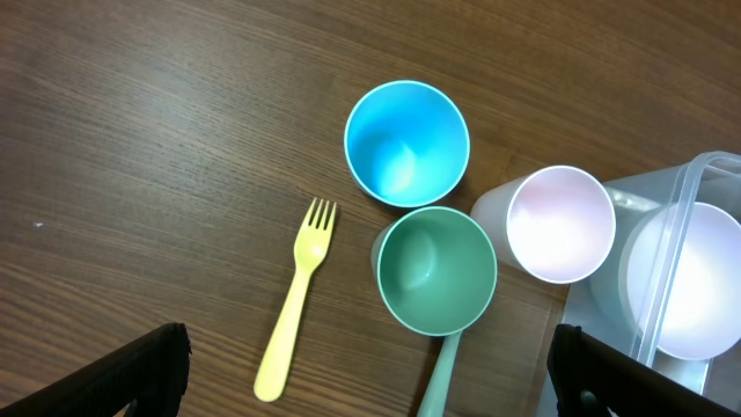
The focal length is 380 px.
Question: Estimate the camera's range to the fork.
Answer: 11.6 inches.

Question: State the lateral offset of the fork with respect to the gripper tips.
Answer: Left 1.7 inches.

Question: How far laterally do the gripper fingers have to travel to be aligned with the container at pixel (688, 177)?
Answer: Right 8.0 inches.

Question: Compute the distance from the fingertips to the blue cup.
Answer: 9.0 inches.

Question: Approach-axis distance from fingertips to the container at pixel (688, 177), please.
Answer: 6.0 inches.

